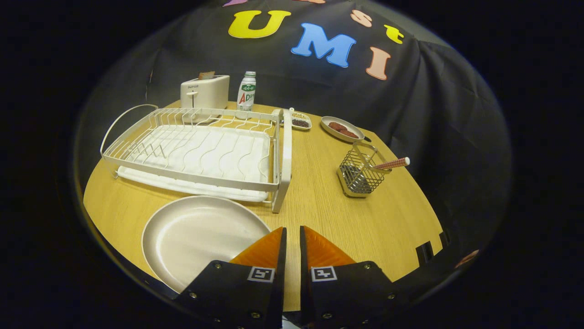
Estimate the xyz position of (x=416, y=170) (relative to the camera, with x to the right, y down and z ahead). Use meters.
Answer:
(0.795, 0.000, 0.751)

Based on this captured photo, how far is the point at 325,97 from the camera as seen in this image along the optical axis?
2.400 feet

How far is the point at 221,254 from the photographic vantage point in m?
0.148

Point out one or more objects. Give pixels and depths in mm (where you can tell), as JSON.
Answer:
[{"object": "plate", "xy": [200, 235], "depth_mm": 156}, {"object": "basket", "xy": [361, 174]}, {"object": "spoon", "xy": [391, 164], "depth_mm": 214}]

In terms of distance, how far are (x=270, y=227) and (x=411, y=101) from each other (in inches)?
45.69

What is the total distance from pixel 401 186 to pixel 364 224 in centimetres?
25.2

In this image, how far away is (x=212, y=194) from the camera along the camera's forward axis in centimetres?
20.9

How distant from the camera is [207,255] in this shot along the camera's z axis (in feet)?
0.455

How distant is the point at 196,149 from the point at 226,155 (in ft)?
0.269

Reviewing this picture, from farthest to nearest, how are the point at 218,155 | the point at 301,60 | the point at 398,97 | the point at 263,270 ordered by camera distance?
the point at 398,97
the point at 301,60
the point at 218,155
the point at 263,270

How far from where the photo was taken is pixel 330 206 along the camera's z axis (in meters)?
0.267

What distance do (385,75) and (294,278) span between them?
1126 mm

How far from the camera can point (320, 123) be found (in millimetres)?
599

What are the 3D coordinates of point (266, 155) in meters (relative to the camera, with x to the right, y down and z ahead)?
(-0.064, -0.038, 0.320)

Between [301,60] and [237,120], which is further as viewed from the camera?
[301,60]

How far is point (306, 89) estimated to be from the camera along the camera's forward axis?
691 mm

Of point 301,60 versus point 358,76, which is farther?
point 358,76

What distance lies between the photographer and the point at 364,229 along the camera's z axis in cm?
24.0
